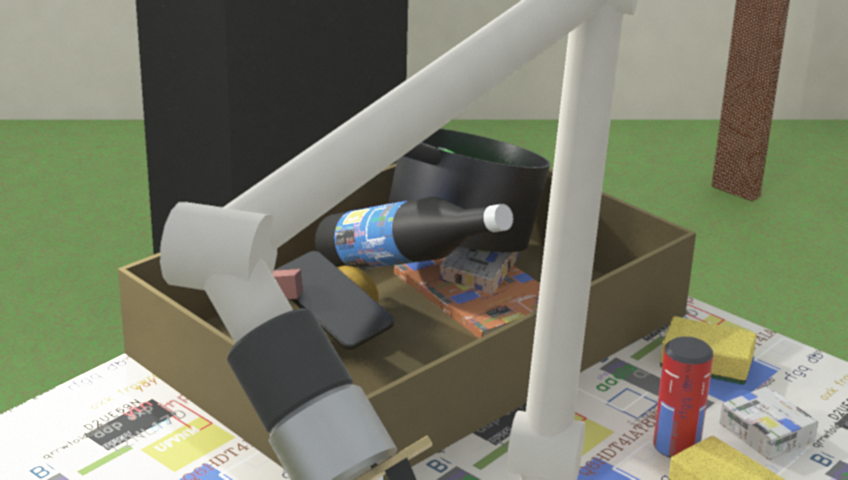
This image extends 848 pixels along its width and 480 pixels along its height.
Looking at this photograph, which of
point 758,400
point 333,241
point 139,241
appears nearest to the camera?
point 758,400

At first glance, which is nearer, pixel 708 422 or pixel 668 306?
pixel 708 422

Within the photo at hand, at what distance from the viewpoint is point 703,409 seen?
63.03 inches

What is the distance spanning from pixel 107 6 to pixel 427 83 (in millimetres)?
3411

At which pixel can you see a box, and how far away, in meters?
(477, 268), 1.908 meters

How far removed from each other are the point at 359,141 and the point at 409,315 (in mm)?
814

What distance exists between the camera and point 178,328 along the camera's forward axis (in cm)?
166.7

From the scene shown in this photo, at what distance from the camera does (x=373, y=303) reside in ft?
5.776

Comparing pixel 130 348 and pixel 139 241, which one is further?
pixel 139 241

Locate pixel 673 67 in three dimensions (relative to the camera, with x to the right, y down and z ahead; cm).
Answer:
(78.1, -54.0, 455.9)

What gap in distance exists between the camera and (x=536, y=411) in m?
1.368

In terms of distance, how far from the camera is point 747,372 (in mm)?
1760

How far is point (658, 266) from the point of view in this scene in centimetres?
181.4

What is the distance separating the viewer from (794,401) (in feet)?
5.687

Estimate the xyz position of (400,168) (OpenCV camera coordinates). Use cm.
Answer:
(-3.1, -9.3, 189.2)

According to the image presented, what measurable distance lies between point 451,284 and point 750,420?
45.9cm

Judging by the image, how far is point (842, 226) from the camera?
401.8 cm

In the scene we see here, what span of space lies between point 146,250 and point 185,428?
2.196 meters
